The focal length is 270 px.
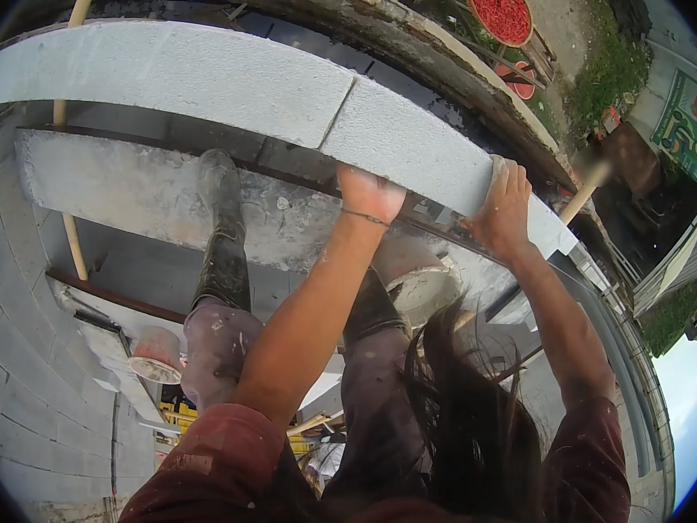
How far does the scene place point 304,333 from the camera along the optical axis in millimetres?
297

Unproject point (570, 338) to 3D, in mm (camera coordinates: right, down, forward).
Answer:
(301, 107, 260)

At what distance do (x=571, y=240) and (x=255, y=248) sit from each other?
1287 millimetres

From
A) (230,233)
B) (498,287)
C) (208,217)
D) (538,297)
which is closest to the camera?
(538,297)

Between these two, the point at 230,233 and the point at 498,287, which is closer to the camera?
the point at 230,233

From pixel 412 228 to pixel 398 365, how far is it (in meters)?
0.483

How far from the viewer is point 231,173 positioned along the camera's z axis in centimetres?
55.4

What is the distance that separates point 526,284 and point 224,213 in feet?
1.953

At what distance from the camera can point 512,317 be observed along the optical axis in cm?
126.4

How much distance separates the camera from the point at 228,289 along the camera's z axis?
0.427m

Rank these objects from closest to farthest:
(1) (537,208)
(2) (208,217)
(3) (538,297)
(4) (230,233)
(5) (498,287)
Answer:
(3) (538,297) < (1) (537,208) < (4) (230,233) < (2) (208,217) < (5) (498,287)

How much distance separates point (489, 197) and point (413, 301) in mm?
579

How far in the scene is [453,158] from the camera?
1.030 feet

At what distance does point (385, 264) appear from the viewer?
79.0 centimetres

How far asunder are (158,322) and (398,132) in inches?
46.87

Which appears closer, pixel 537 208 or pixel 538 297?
pixel 538 297

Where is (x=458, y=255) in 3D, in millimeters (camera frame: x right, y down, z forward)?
(410, -22, 945)

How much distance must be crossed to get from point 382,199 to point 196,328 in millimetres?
325

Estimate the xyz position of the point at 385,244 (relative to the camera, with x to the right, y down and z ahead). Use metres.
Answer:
(0.115, -0.054, 0.829)

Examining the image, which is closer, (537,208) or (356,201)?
(356,201)

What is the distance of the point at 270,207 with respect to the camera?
68.3cm

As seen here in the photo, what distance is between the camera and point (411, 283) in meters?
0.808

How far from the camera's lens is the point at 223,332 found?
340 millimetres
